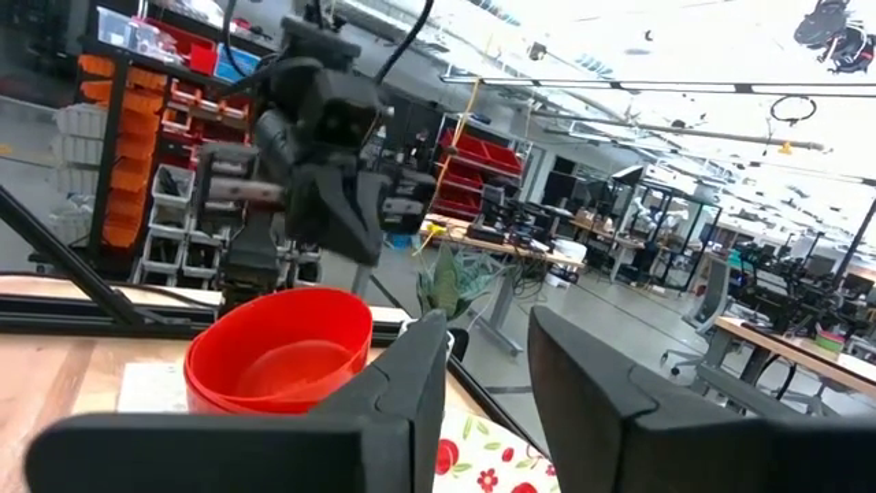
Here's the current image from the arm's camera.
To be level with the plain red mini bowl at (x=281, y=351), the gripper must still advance 7.9 inches.
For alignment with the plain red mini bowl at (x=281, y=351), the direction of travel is left.
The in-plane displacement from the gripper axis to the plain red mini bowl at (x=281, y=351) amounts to 5.4 inches left and 5.6 inches down.
